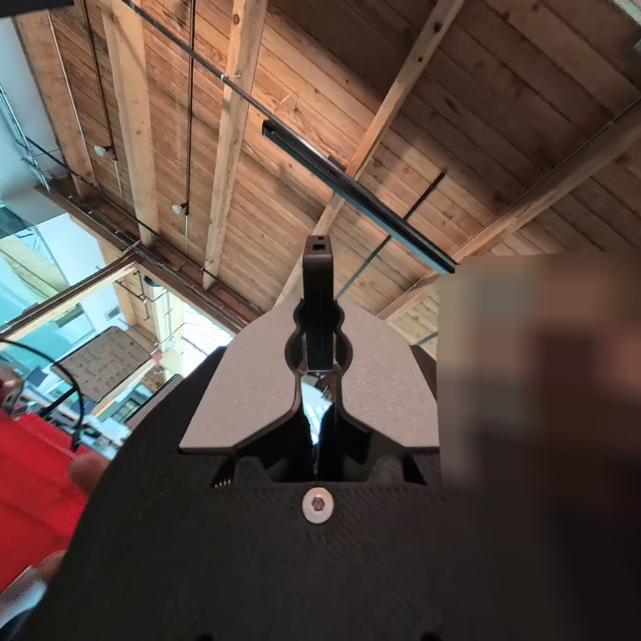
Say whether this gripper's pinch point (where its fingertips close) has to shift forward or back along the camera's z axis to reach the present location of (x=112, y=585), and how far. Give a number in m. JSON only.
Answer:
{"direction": "back", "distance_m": 0.103}

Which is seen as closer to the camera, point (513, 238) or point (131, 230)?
point (513, 238)

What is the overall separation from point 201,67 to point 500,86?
2570mm

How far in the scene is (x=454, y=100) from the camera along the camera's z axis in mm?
1891

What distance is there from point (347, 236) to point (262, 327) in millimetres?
3069

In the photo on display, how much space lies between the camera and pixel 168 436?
65mm

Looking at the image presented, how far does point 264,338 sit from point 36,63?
521.3cm

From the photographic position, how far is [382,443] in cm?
6.5

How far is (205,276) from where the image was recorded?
4336mm

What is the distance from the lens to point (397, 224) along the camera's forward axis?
2237 millimetres

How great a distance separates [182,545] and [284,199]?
11.028ft

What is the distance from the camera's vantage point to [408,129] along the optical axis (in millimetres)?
2115

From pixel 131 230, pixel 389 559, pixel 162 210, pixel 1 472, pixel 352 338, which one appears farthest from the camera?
pixel 131 230

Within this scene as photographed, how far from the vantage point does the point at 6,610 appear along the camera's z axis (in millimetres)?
223

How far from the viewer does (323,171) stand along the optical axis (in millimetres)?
2202

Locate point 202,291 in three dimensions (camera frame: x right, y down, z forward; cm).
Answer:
(-203.9, -49.8, 463.4)

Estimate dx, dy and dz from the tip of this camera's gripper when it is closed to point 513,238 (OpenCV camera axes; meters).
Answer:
(1.640, -0.685, 2.135)

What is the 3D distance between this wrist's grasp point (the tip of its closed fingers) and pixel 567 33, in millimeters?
2515

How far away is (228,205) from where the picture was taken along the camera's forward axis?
346.1 centimetres

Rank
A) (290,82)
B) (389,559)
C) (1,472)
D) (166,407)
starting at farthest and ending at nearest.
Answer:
(290,82) > (1,472) > (166,407) > (389,559)

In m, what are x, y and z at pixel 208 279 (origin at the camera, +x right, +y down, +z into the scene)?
(-1.860, -0.673, 4.465)

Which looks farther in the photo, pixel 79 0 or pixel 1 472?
pixel 79 0

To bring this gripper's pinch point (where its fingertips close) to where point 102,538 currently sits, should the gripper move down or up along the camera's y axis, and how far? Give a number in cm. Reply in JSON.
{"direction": "down", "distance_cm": 4.9}

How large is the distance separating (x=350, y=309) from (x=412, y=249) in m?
2.406

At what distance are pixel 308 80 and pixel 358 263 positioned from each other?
5.619 ft

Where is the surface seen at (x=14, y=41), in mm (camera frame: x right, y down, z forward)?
(-3601, -3279, 3162)
